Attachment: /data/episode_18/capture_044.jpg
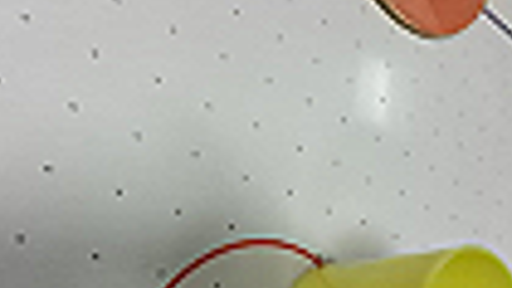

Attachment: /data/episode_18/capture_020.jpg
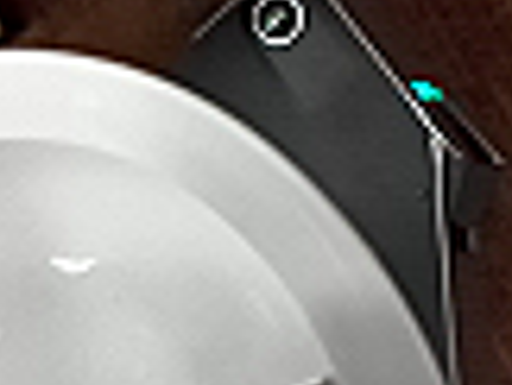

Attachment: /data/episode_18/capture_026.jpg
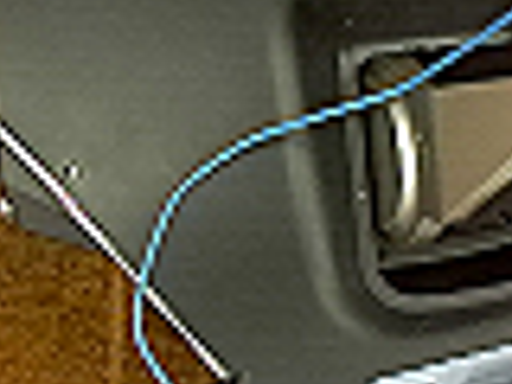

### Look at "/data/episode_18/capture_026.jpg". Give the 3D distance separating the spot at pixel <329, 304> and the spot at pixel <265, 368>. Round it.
6 centimetres or so.

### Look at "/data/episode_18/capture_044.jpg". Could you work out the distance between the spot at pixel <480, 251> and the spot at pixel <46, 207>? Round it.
Roughly 16 centimetres.

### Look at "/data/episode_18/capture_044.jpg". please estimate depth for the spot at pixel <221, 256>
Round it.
19 centimetres from the camera.

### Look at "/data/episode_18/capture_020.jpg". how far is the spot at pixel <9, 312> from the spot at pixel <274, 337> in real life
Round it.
Roughly 8 centimetres in a straight line.

